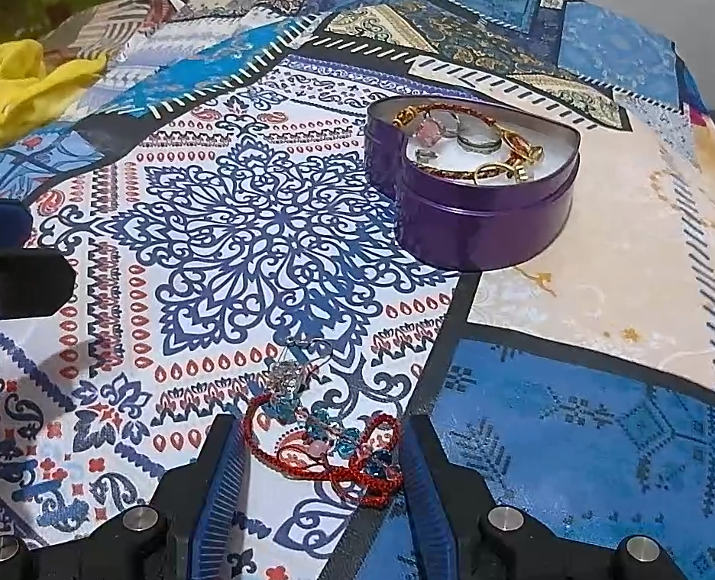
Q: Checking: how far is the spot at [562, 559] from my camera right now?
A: Somewhere near 6.5 cm.
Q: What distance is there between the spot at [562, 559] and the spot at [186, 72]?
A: Approximately 32.3 cm.
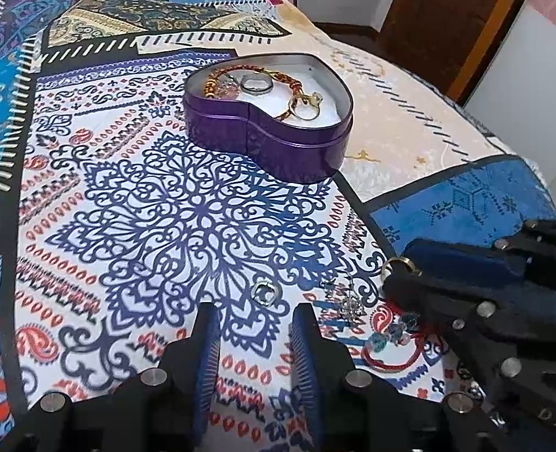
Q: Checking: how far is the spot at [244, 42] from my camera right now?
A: Somewhere near 28.1 cm.
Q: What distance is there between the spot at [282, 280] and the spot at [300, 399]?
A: Approximately 5.2 cm.
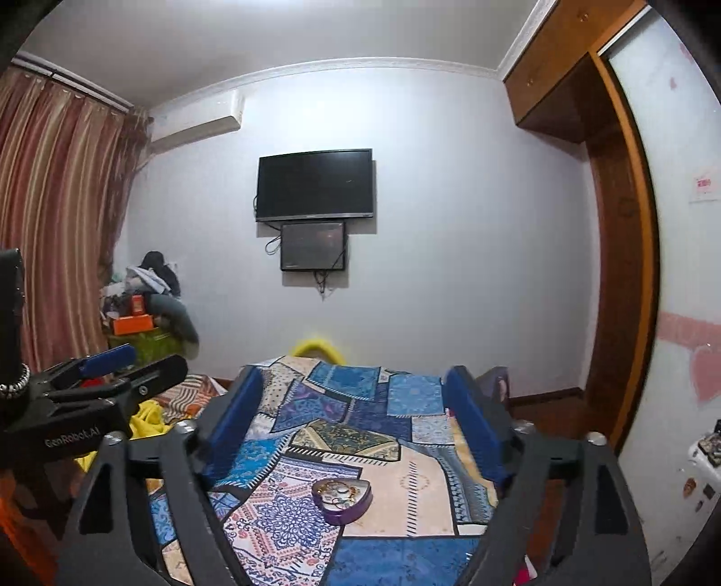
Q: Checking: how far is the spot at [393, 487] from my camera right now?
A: Somewhere near 41.0 cm.
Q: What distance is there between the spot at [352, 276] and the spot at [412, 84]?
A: Approximately 144.9 cm.
